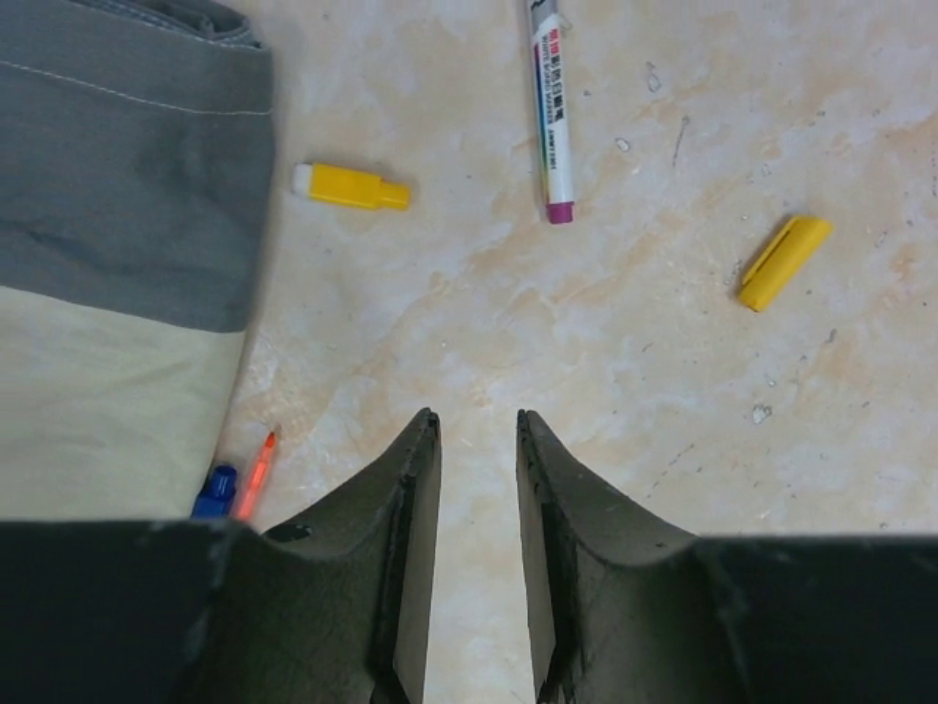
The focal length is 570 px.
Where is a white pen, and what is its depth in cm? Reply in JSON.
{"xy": [548, 57], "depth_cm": 19.7}
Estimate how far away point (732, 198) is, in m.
0.223
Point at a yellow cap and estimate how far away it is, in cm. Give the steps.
Position in the image: (802, 233)
Edges: (744, 302), (816, 219)
Span in pixels = √((816 - 744)² + (302 - 219)²) = 110 px
Physical span ≈ 4.0 cm
Distance = focal length · physical span / span in pixels = 570 · 4.0 / 110 = 20.7 cm
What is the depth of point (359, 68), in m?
0.203
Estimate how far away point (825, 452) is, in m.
0.255
